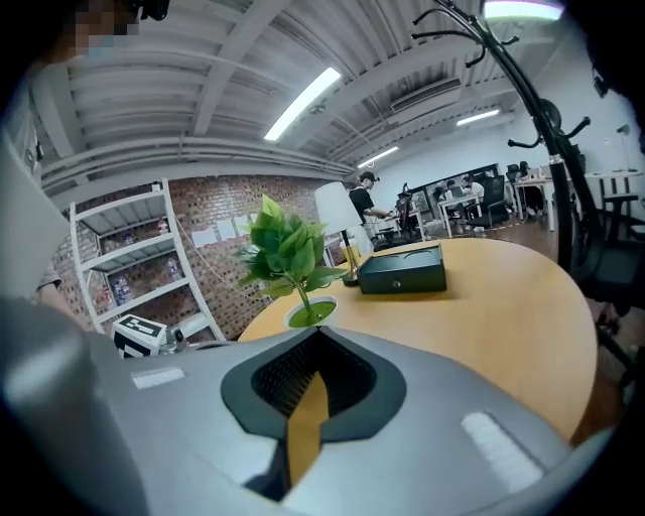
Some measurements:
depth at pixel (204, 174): 5.6 feet.
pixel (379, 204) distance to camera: 16.0 feet.
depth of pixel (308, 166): 10.6 feet.
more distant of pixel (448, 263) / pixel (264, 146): Pixel (264, 146).
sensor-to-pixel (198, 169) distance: 5.4 feet.
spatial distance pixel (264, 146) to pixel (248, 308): 7.9 feet.
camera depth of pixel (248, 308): 6.4 feet.
